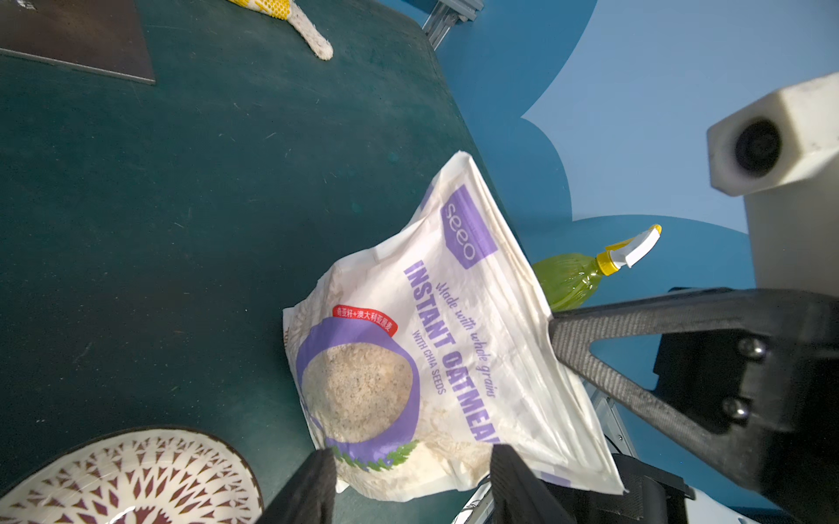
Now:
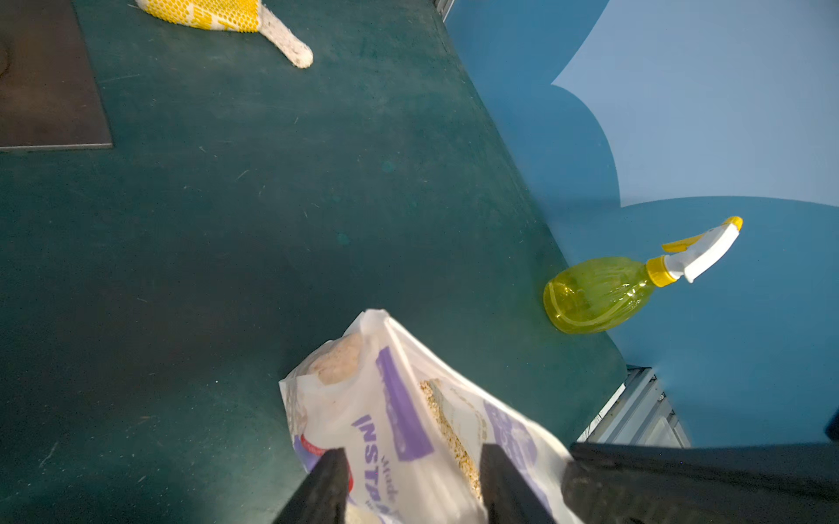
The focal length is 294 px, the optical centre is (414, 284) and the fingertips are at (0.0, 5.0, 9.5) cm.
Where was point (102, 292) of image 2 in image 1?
[140, 210]
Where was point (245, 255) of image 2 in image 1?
[272, 204]
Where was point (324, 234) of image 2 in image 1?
[340, 201]
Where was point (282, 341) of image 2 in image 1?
[302, 283]
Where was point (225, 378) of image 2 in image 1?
[253, 308]
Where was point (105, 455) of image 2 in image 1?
[139, 361]
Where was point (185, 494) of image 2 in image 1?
[215, 408]
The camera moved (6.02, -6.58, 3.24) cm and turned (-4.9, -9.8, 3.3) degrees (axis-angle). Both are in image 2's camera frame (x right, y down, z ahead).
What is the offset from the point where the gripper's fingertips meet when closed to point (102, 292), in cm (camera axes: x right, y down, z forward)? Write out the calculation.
Same point in image 1: (140, 210)
Lens distortion: small
Without the rotation = (140, 210) rotated by (4.9, 9.8, -3.3) degrees = (213, 207)
Parallax in x = 213 − 102 = 111 px
Pixels from centre = 213 − 414 = -201 px
Depth = (focal length × move right − pixels from centre × move ahead) / parallax = (294 × 6.02 − (-201) × 3.24) / 111 = (1769.88 − (-651.24)) / 111 = 2421.12 / 111 = 21.8 cm
Right of the camera = (x − centre x) × depth / focal length = (102 − 414) × 21.8 / 294 = -23.1 cm
Down from the camera = (y − centre y) × depth / focal length = (292 − 284) × 21.8 / 294 = 0.6 cm
From the fingertips = (right, down, depth) − fingertips = (-23.1, 0.6, 21.8) − (0.0, 5.0, 9.5) = (-23.1, -4.4, 12.3) cm
Is that point where the fingertips would close? no
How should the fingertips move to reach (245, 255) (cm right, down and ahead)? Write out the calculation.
Same point in image 1: (272, 204)
Lens distortion: small
Without the rotation = (272, 204) rotated by (4.9, 9.8, -3.3) degrees = (322, 189)
Parallax in x = 322 − 245 = 77 px
Pixels from centre = 322 − 414 = -92 px
Depth = (focal length × move right − pixels from centre × move ahead) / parallax = (294 × 6.02 − (-92) × 3.24) / 77 = (1769.88 − (-298.08)) / 77 = 2067.96 / 77 = 26.9 cm
Right of the camera ≈ -15.4 cm
Down from the camera ≈ -2.5 cm
From the fingertips = (right, down, depth) − fingertips = (-15.4, -2.5, 26.9) − (0.0, 5.0, 9.5) = (-15.4, -7.5, 17.4) cm
Is that point where the fingertips would close? no
